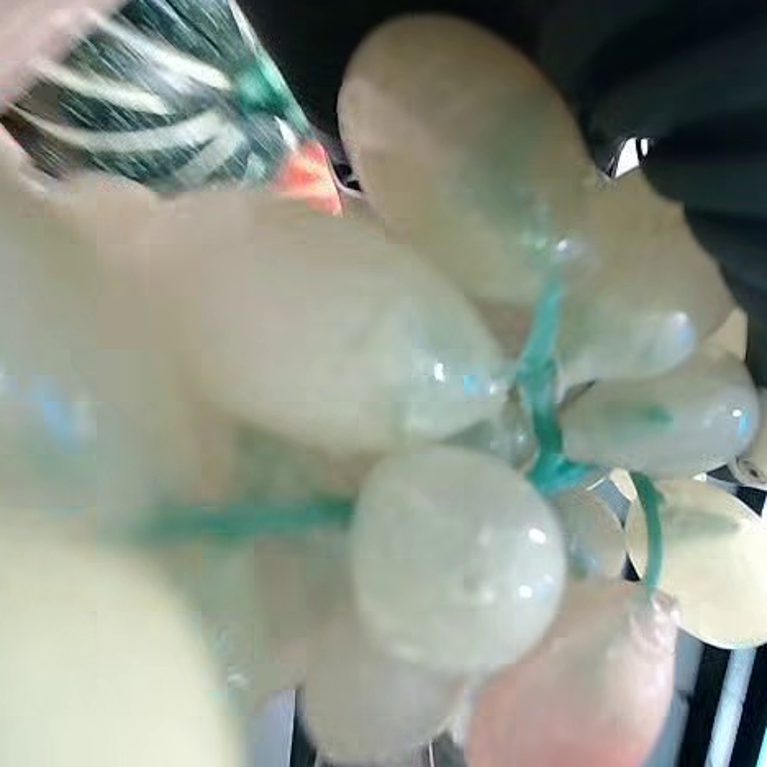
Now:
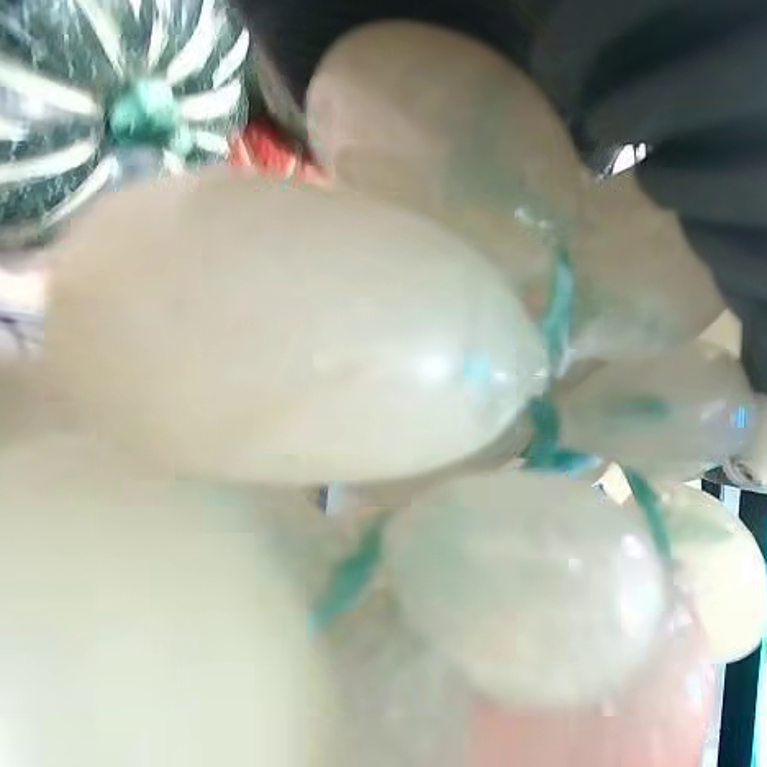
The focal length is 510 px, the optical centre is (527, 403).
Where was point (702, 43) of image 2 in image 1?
on the gripper
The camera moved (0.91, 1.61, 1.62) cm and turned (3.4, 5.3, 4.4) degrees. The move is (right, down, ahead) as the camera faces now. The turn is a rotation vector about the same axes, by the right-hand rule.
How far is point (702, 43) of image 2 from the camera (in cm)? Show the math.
In image 1: it moves with the camera, so can't triangulate
Depth ≈ 3.8 cm
